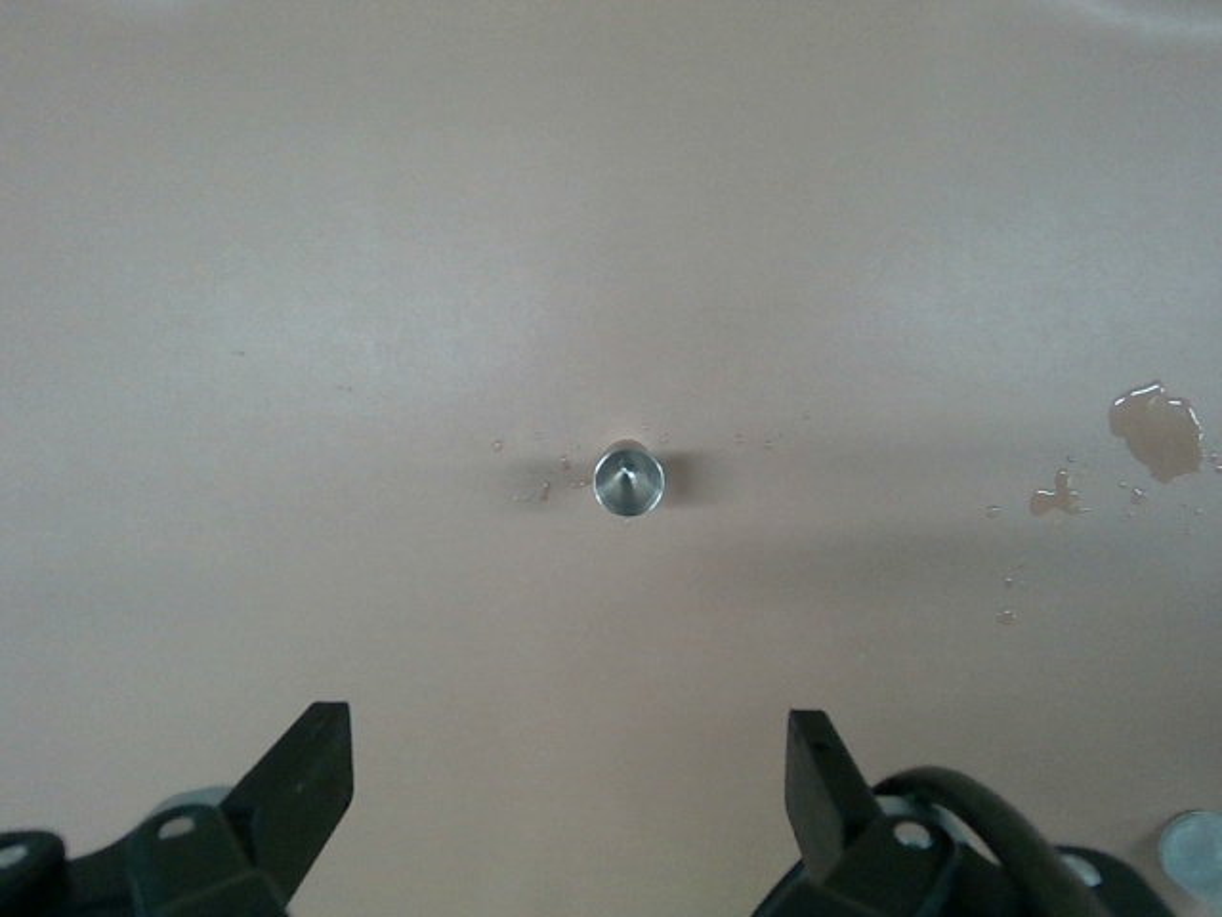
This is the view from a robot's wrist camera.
the jigger seen at column 625, row 480 measured width = 51 mm
the jigger seen at column 625, row 480 depth from viewpoint = 506 mm
the puddle seen at column 1156, row 430 camera depth = 612 mm
